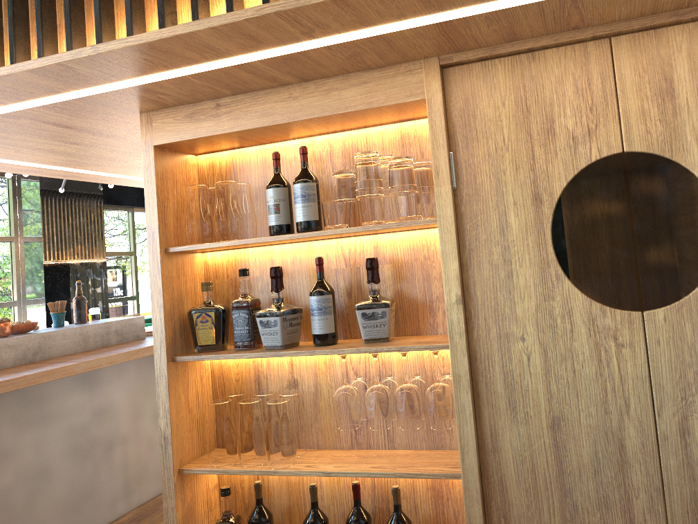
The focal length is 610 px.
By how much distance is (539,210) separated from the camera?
173cm

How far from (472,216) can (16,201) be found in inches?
313

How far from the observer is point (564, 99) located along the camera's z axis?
1687 mm

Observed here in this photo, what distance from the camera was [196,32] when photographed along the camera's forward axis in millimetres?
1513

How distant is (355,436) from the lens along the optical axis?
2.21 m

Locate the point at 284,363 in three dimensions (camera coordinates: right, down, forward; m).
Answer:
(-0.23, 0.37, 2.31)

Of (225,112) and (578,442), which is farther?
(225,112)

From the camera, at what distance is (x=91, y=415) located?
3.91 meters

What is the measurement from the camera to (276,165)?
2.15 metres

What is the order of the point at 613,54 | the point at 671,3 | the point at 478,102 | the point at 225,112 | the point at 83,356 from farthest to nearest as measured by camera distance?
the point at 83,356
the point at 225,112
the point at 478,102
the point at 613,54
the point at 671,3

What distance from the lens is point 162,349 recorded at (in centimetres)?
223

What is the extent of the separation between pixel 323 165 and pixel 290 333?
61cm

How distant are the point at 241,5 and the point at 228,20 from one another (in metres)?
0.09

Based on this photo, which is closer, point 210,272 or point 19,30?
point 19,30

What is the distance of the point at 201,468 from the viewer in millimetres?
2215

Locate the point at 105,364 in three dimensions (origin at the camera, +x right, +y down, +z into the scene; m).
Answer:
(-1.30, 0.54, 3.49)

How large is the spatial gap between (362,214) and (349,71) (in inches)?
17.9

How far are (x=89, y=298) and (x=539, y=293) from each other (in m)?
8.11

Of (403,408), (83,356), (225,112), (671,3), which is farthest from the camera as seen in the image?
(83,356)

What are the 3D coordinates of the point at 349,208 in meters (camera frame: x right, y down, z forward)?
(0.00, -0.19, 2.19)

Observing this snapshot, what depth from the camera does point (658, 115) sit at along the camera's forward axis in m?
1.59

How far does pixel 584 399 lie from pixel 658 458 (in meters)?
0.24

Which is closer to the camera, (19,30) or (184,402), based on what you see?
(19,30)
